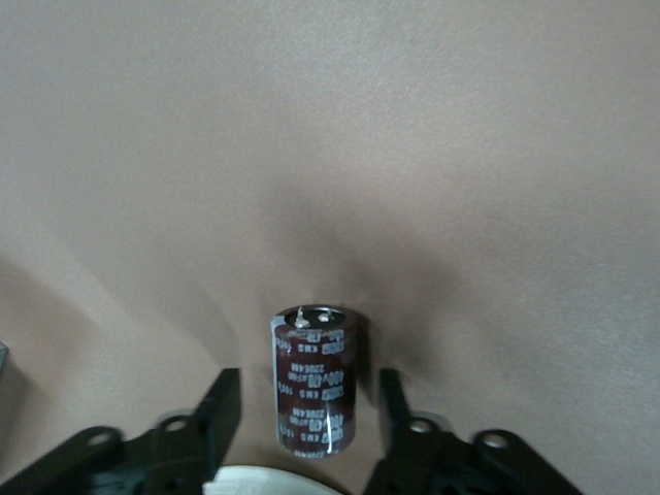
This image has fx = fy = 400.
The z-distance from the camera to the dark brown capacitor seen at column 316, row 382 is 12.6 centimetres.
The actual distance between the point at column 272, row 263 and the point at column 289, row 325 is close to 3.2 centimetres.
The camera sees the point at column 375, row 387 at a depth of 15.6 centimetres.
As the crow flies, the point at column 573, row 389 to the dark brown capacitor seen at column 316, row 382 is 9.0 centimetres.
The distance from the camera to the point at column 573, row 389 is 13.7 centimetres.
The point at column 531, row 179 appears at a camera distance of 12.7 centimetres.
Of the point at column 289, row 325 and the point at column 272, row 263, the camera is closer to the point at column 289, row 325.
